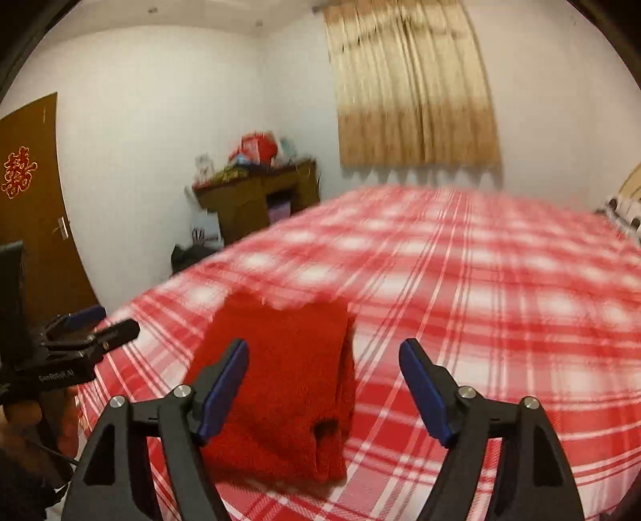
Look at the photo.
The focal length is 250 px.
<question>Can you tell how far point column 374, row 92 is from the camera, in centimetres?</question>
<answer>I'd say 178.1 centimetres.</answer>
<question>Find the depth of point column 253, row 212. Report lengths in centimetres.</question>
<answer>Estimated at 185.8 centimetres.</answer>
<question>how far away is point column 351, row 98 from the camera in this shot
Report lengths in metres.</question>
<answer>It's 1.921 metres away.</answer>
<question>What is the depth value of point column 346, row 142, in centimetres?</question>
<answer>Somewhere near 218.7 centimetres.</answer>
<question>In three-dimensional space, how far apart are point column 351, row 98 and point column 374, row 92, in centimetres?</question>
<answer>roughly 24.8 centimetres</answer>
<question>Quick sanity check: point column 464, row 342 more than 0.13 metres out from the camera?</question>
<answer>yep</answer>
